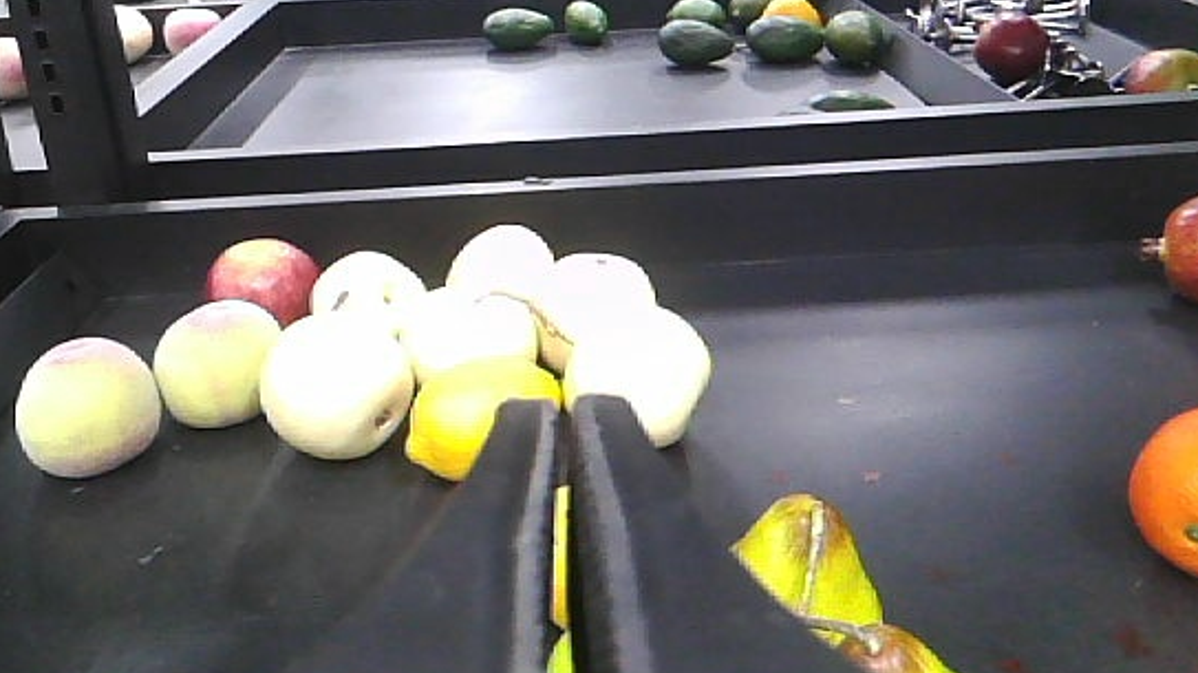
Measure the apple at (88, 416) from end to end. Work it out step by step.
Physical span ≈ 7.9 cm
Edges: (64, 342), (106, 470)
Span in pixels = √((106 - 64)² + (470 - 342)²) = 135 px
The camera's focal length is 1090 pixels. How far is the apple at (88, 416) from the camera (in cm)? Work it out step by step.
Depth = focal length · physical span / span in pixels = 1090 · 7.9 / 135 = 63.8 cm
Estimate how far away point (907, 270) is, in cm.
82.3
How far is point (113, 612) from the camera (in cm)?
52.6
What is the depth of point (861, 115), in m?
0.926
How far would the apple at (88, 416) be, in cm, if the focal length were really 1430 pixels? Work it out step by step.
Depth = focal length · physical span / span in pixels = 1430 · 7.9 / 135 = 83.7 cm
